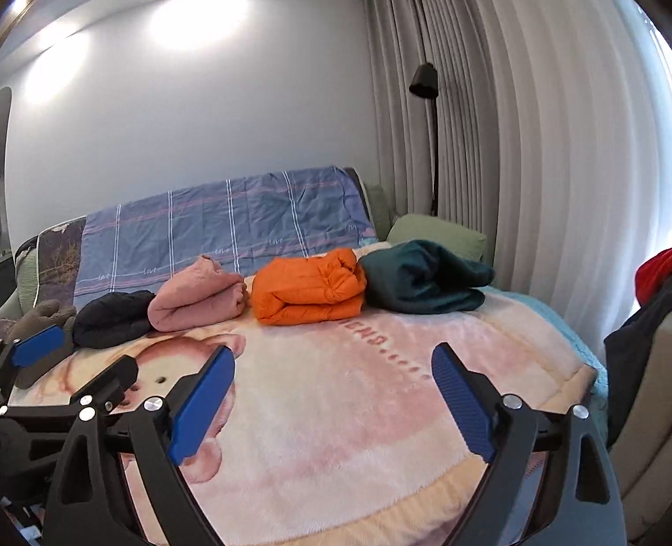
Input: Tell me how far into the scene the orange jacket located at column 308, row 286 sits, measured from the camera.
Output: 507 mm
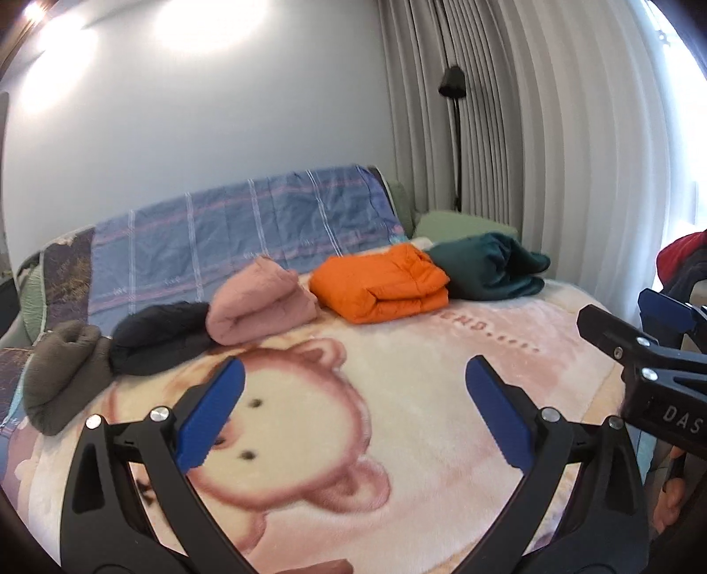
Input: Tell me how far into the scene the spot at pixel column 358, row 97 sits, measured from the camera.
Output: 1439 mm
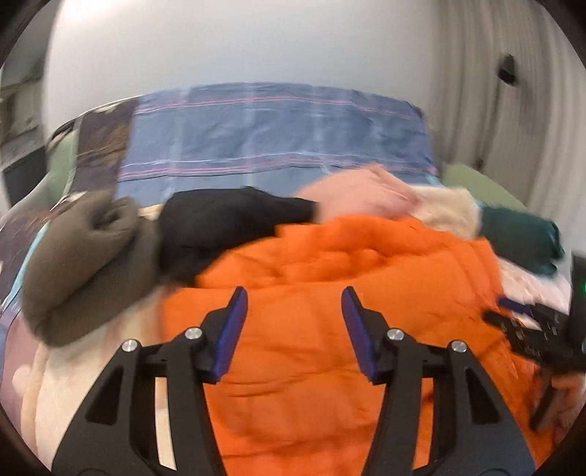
Input: Tell me how far into the scene the spot at pixel column 202, row 125 sits, measured from the camera.
Output: 833 mm
